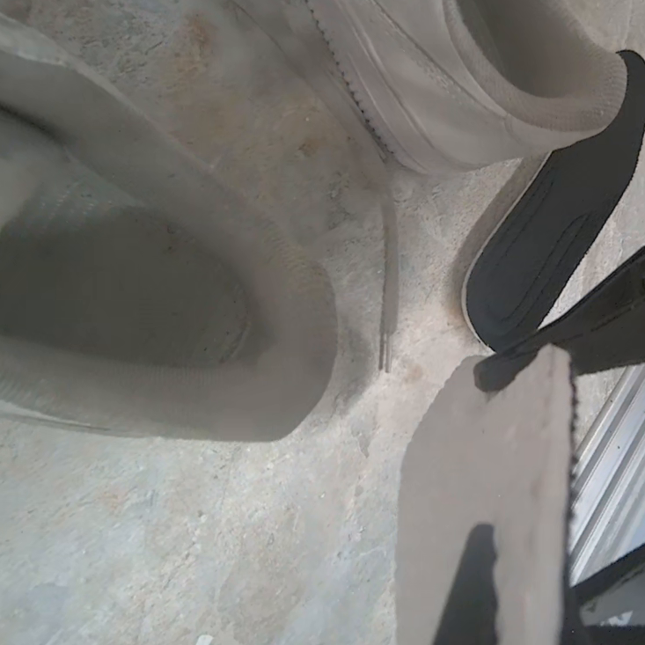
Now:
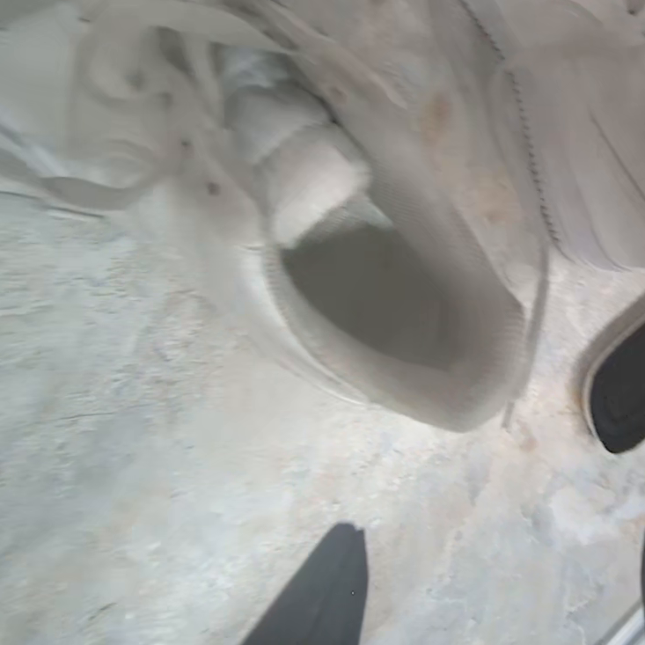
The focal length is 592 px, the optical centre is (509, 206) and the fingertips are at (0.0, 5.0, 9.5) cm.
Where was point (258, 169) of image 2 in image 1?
out of view
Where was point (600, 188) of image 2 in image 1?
[415, 87]
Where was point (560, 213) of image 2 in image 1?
[385, 123]
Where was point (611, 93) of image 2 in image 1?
out of view
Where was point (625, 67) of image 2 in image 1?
out of view
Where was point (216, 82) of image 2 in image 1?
out of view
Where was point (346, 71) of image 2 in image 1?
out of view
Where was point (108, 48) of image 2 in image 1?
out of view
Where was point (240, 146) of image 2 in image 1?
out of view
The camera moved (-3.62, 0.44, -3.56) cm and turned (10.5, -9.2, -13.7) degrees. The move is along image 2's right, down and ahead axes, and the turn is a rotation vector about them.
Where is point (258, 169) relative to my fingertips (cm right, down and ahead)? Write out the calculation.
In image 1: out of view, so can't triangulate
Estimated depth ≈ 17.0 cm
Right of the camera = (x - centre x) · depth / focal length = (258 - 509) · 17.0 / 592 = -7.2 cm
Down from the camera = (y - centre y) · depth / focal length = (169 - 206) · 17.0 / 592 = -1.1 cm
From the fingertips = (right, down, depth) - fingertips = (-7.2, -1.1, 17.0) - (0.0, 5.0, 9.5) = (-7.2, -6.1, 7.5) cm
Between the fingers? no
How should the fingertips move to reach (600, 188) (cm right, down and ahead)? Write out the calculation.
In image 1: (415, 87)
Lens distortion: small
With the camera's turn undone = (415, 87) rotated by (-10.5, 9.2, 13.7) degrees = (528, 190)
Disparity in x = 528 - 600 = -72 px
Pixels from centre = 528 - 509 = 19 px
Depth = (focal length · move right - pixels from centre · move ahead) / disparity = (592 · (-3.62) - 19 · (-3.56)) / (-72) = (-2143.04 - (-67.64)) / (-72) = -2075.4 / (-72) = 28.8 cm
Right of the camera = (x - centre x) · depth / focal length = (600 - 509) · 28.8 / 592 = 4.4 cm
Down from the camera = (y - centre y) · depth / focal length = (188 - 206) · 28.8 / 592 = -0.9 cm
From the fingertips = (right, down, depth) - fingertips = (4.4, -0.9, 28.8) - (0.0, 5.0, 9.5) = (4.4, -5.9, 19.3) cm
Between the fingers? no
